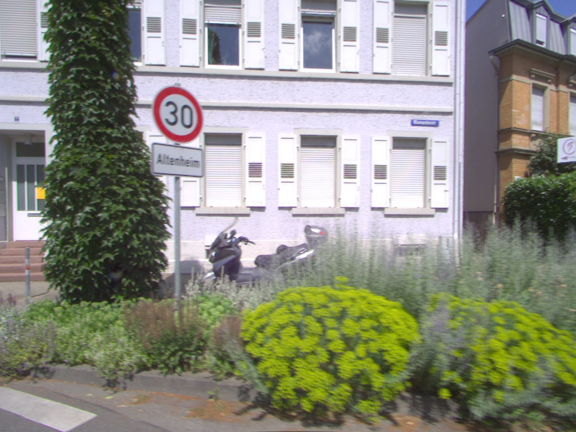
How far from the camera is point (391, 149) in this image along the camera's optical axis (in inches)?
382

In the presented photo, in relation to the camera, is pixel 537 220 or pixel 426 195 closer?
pixel 426 195

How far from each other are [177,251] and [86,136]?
540cm

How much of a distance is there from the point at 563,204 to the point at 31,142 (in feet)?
50.6

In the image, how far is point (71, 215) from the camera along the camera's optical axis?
4.09 meters

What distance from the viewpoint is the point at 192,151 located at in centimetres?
394

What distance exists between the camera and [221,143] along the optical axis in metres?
9.57

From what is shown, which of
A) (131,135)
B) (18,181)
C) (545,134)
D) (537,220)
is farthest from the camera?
(545,134)

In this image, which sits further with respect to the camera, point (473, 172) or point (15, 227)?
point (473, 172)

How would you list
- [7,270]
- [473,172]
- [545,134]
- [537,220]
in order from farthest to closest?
[473,172], [545,134], [537,220], [7,270]

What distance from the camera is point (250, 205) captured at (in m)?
9.41

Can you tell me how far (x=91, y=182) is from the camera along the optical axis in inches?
163

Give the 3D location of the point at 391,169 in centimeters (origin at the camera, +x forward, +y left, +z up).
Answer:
(973, -287, 123)

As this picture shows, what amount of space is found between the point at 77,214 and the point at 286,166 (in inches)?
237

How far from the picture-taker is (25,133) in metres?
9.47

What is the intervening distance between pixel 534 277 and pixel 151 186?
4818 millimetres

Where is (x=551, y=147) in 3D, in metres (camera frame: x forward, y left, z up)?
(13.25, -9.96, 2.50)

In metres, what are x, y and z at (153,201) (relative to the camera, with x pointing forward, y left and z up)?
(4.66, 1.76, 0.18)

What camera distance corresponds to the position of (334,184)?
9.79 metres

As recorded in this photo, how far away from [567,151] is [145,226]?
42.9ft

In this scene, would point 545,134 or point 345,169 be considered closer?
point 345,169

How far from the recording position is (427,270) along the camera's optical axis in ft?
11.4

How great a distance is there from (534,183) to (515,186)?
0.95 m
